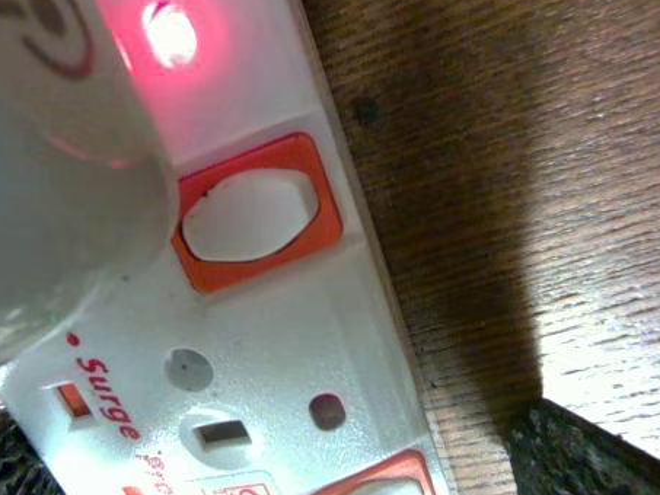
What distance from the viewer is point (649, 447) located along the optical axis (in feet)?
0.332

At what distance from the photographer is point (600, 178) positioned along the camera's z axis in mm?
80

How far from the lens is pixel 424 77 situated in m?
0.075

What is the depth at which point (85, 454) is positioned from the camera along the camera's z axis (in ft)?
0.251

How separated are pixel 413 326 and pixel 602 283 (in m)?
0.034

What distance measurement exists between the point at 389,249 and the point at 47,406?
0.063 metres

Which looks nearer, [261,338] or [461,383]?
[261,338]

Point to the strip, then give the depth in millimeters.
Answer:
[268, 470], 75 millimeters

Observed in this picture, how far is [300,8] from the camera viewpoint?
70 mm

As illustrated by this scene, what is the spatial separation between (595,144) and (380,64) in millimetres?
36

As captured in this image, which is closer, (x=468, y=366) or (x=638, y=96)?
(x=638, y=96)

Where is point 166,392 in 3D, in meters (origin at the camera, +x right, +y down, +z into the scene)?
(-0.025, 0.022, 0.070)

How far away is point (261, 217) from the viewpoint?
6.0cm

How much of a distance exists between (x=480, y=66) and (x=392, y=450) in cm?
6.2

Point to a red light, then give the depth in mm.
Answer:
(168,25), 53 mm

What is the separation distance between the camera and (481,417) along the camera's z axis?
0.328 ft

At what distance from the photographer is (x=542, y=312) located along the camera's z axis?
9.0 centimetres

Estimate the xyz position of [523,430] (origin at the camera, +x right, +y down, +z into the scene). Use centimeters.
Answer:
(3.8, 3.6, 9.6)

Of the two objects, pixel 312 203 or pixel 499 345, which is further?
pixel 499 345

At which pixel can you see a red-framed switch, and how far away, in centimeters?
(255,214), 6.0 centimeters
